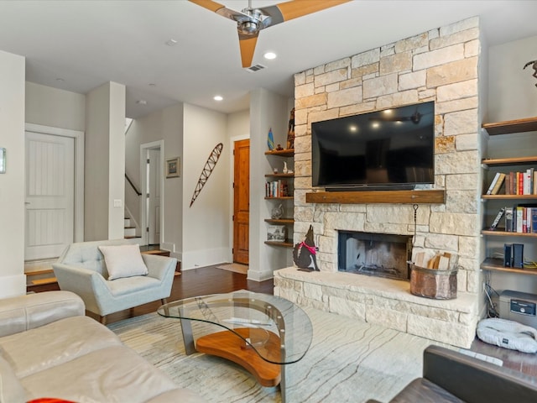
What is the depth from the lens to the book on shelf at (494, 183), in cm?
307.0
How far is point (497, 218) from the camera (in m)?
3.127
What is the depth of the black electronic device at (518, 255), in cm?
295.5
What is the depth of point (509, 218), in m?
3.029
